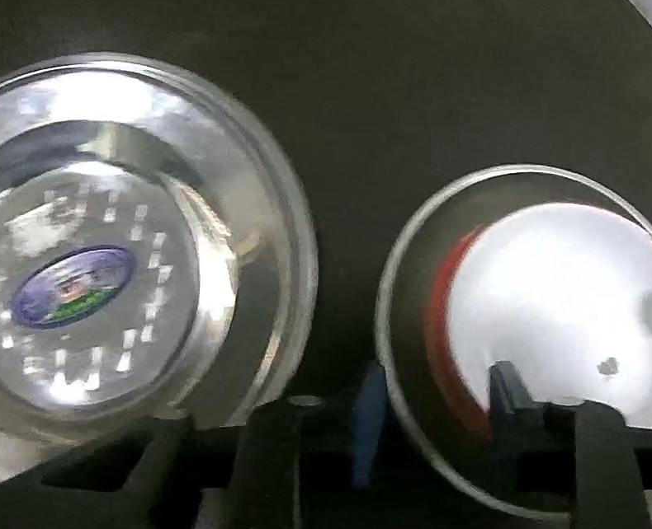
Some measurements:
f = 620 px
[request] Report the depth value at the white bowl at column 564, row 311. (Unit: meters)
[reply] 0.167 meters
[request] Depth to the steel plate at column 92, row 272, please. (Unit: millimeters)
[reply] 221 millimeters
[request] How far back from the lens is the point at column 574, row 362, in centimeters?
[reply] 16.4 centimeters
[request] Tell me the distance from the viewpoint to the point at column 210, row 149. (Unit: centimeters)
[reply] 22.7 centimeters
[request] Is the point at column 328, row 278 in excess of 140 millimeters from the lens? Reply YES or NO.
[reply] YES
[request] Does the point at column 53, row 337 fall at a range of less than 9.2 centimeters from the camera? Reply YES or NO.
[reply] NO
